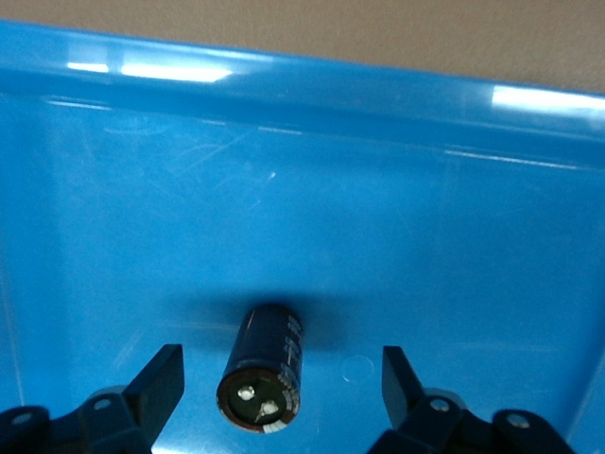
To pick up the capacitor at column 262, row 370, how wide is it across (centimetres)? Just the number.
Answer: 2.8
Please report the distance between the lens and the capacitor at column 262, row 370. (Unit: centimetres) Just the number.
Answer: 12.6
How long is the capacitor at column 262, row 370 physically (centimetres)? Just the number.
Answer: 5.2
